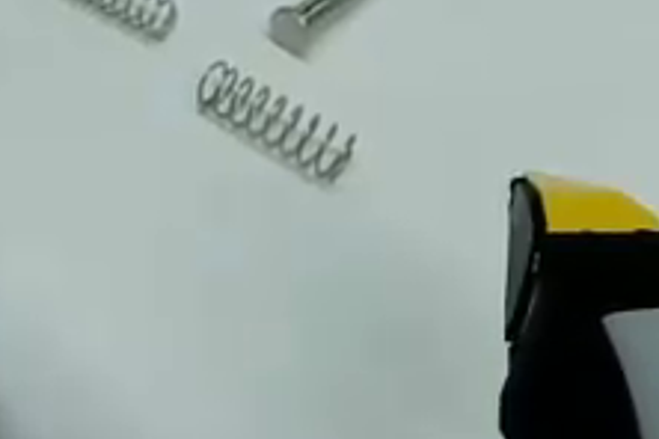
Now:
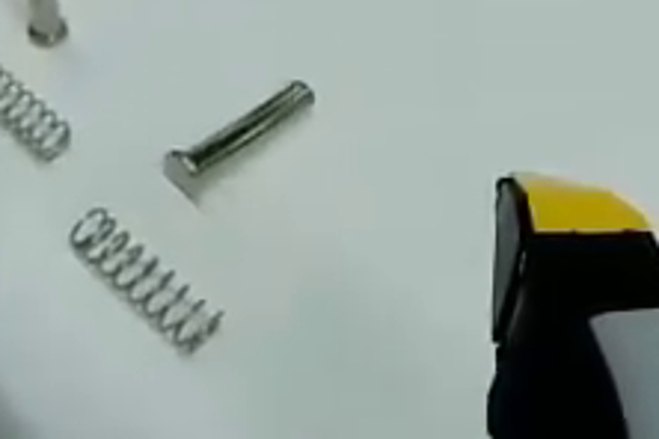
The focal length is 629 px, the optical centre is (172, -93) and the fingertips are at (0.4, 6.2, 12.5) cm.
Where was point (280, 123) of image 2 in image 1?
out of view
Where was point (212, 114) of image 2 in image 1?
out of view
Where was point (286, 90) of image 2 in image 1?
out of view
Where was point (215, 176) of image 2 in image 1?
[320, 29]
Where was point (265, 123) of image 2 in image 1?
out of view
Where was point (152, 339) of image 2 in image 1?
[292, 172]
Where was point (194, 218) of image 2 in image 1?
[304, 69]
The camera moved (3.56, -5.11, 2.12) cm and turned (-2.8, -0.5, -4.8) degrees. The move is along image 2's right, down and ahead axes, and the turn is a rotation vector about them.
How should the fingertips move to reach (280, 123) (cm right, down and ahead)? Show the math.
Match in image 1: out of view, so can't triangulate
Depth by eye ≈ 21.3 cm
Right of the camera ≈ 3.8 cm
Down from the camera ≈ 7.7 cm
From the fingertips = (right, down, depth) - fingertips = (3.8, 7.7, 21.3) - (0.4, 6.2, 12.5) = (3.4, 1.5, 8.8) cm
Between the fingers? no
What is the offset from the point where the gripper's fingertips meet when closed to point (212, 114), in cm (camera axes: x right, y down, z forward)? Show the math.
Match in image 1: out of view, so can't triangulate
Depth by eye ≈ 22.1 cm
Right of the camera ≈ 1.4 cm
Down from the camera ≈ 7.6 cm
From the fingertips = (right, down, depth) - fingertips = (1.4, 7.6, 22.1) - (0.4, 6.2, 12.5) = (1.0, 1.4, 9.6) cm
Between the fingers? no
